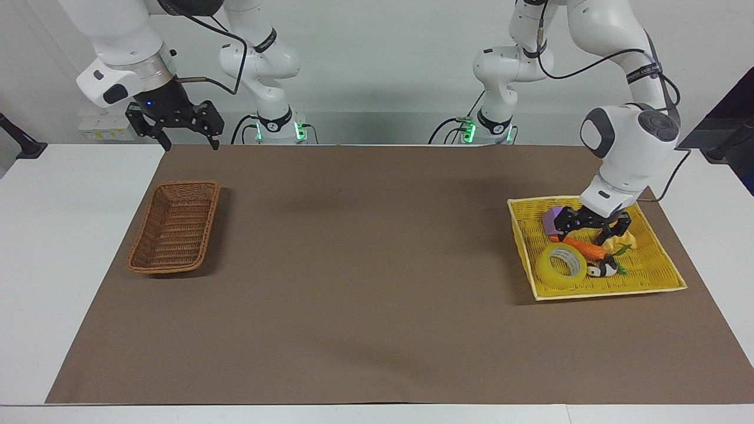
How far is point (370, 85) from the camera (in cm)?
177.5
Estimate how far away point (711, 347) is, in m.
0.86
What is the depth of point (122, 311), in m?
0.89
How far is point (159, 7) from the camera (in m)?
0.52
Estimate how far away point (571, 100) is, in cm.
186.1
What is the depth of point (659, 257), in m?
0.96
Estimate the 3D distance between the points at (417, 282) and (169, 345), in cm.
61.3
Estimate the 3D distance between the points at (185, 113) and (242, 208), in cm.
50.2
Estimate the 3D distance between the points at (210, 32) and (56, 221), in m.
0.96
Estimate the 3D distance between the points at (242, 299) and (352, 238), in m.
0.33
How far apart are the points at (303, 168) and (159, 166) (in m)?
0.47
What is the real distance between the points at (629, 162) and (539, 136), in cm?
151.3
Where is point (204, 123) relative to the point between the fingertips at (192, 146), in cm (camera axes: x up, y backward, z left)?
3.5, 3.9, -4.3
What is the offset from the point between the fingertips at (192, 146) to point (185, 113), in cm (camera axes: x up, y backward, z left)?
4.0, 8.9, -3.3
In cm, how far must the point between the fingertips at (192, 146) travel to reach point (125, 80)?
20.3
